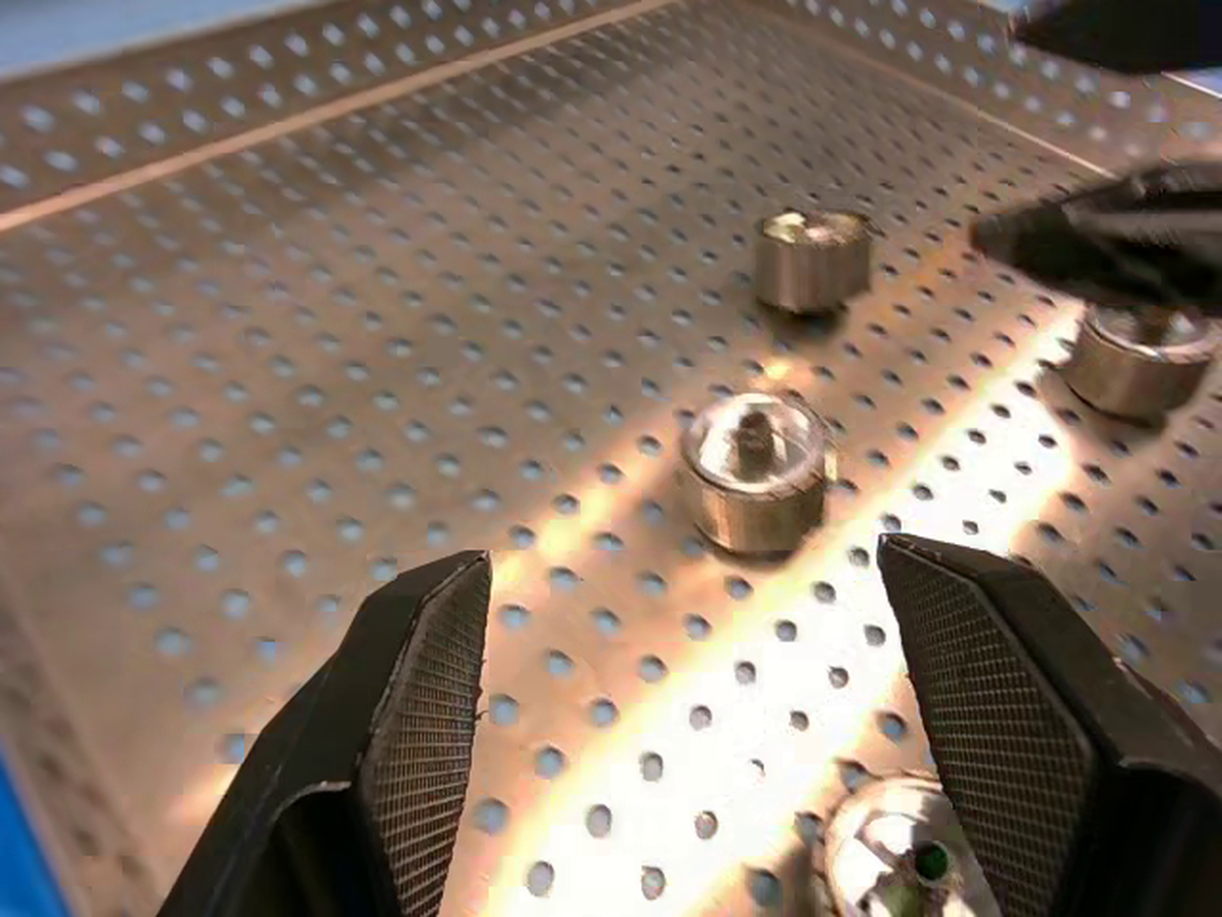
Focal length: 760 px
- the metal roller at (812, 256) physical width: 0.04 m
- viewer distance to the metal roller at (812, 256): 0.28 m
